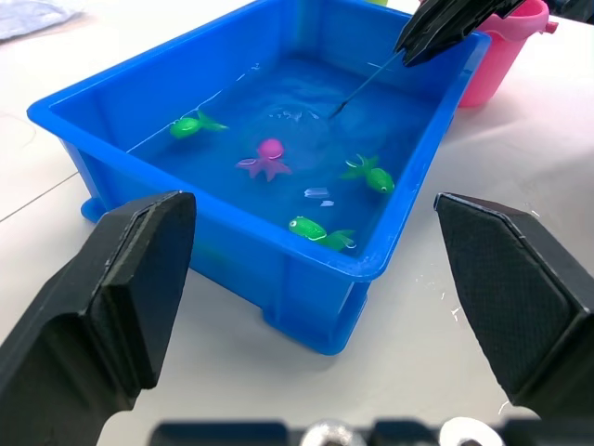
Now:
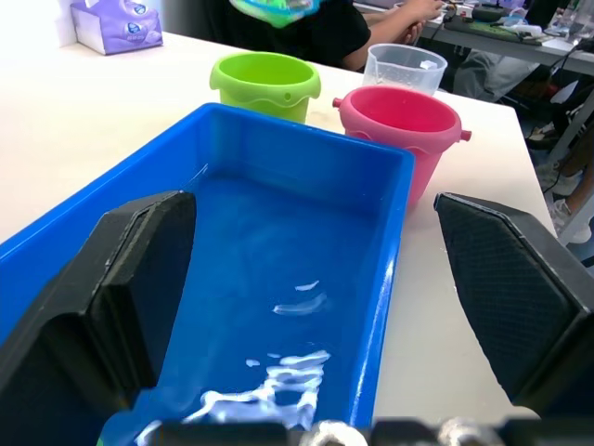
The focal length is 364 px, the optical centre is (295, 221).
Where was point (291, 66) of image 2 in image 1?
out of view
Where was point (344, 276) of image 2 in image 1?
[400, 152]
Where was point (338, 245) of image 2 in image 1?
[399, 127]
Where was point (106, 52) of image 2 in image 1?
out of view
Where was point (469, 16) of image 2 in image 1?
out of view
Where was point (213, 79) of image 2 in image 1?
out of view
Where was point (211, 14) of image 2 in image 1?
out of view
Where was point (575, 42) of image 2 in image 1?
out of view
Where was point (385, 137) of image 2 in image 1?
hidden
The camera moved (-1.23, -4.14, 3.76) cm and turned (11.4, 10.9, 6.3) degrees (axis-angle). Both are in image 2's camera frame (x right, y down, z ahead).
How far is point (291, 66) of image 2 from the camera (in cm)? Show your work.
Match in image 1: out of view, so can't triangulate
Depth ≈ 40.7 cm
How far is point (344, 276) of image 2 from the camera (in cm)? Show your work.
Match in image 1: (400, 152)
Lens distortion: small
With the camera's turn undone = (400, 152) rotated by (-11.4, -10.9, -6.3) degrees = (323, 220)
Shift in y = 220 - 276 = -56 px
Pixels from centre = 220 - 221 = -1 px
Depth = (focal length · move down - pixels from centre · move ahead) / shift = (364 · (-4.14) - (-1) · 3.76) / (-56) = (-1506.96 - (-3.76)) / (-56) = -1503.2 / (-56) = 26.8 cm
